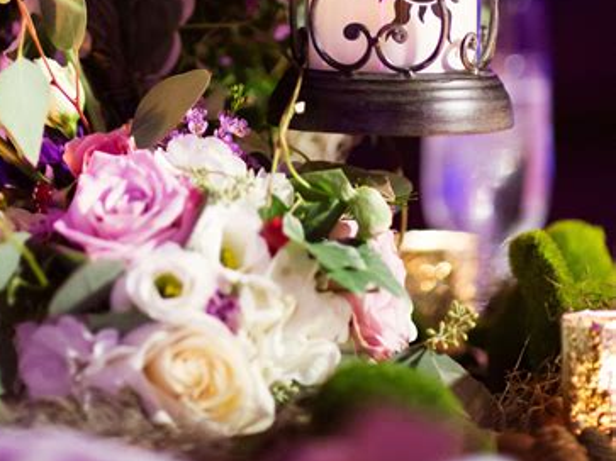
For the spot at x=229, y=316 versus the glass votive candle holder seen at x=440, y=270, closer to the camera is the spot at x=229, y=316.
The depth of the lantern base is 46.8 inches.
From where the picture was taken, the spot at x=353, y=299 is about 44.3 inches away.
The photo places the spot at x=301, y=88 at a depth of 48.3 inches.
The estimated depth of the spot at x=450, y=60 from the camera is 47.7 inches.
